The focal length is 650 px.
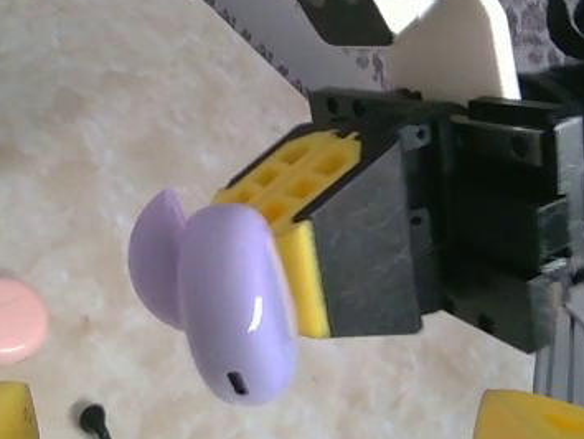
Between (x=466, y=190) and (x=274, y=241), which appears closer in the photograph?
(x=274, y=241)

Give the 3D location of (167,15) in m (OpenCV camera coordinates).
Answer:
(-0.121, -0.198, 0.614)

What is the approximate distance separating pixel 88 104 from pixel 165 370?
213 millimetres

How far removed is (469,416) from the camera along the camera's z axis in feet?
1.859

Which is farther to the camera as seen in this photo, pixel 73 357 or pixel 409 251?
pixel 73 357

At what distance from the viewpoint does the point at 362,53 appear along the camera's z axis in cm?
71.4

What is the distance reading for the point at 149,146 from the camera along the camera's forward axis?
0.505m

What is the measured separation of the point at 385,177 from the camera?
176 millimetres

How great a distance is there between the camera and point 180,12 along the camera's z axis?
0.632 metres

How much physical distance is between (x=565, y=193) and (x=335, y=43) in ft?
0.275

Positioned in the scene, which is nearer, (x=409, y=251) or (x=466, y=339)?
(x=409, y=251)

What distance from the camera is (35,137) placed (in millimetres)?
439

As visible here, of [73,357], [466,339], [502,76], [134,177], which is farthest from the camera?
[466,339]

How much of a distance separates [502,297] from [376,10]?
8.8 cm

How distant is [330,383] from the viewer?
490 mm

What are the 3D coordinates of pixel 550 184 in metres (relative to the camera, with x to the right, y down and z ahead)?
(0.068, -0.010, 0.175)

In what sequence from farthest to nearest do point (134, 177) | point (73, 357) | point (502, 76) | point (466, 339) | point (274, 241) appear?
point (466, 339), point (134, 177), point (73, 357), point (502, 76), point (274, 241)

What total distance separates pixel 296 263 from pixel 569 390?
619mm

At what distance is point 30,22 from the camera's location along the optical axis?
0.496 meters

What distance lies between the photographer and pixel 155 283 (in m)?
0.161

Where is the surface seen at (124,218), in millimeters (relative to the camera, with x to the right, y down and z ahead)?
(-118, -1, 452)

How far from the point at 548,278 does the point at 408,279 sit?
1.47 inches

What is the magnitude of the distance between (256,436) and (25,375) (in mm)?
153
